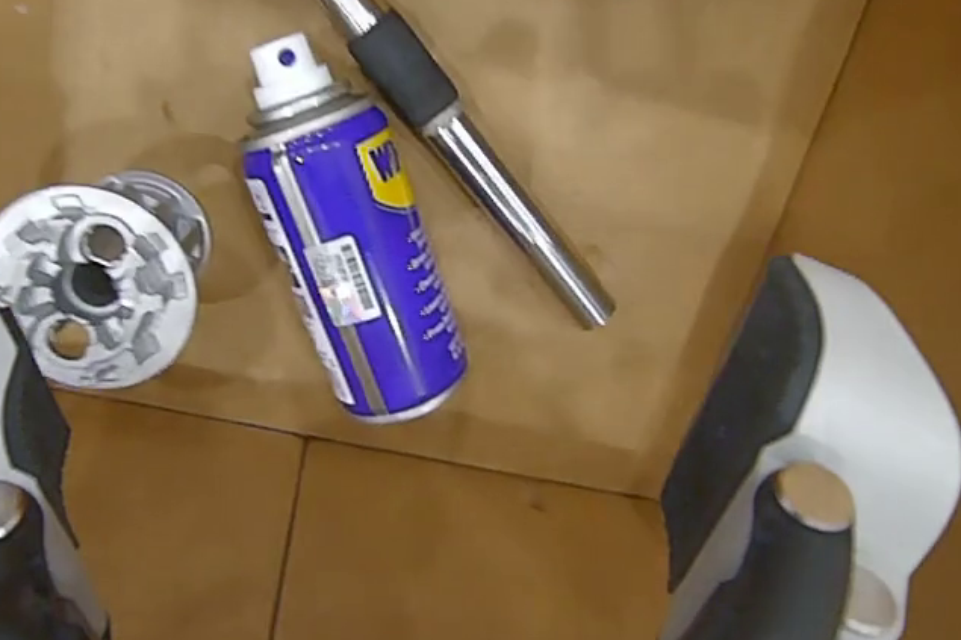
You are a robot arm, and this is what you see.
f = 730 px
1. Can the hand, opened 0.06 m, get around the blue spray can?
Yes
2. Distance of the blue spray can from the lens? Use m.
0.208 m
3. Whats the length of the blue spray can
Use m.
0.122 m
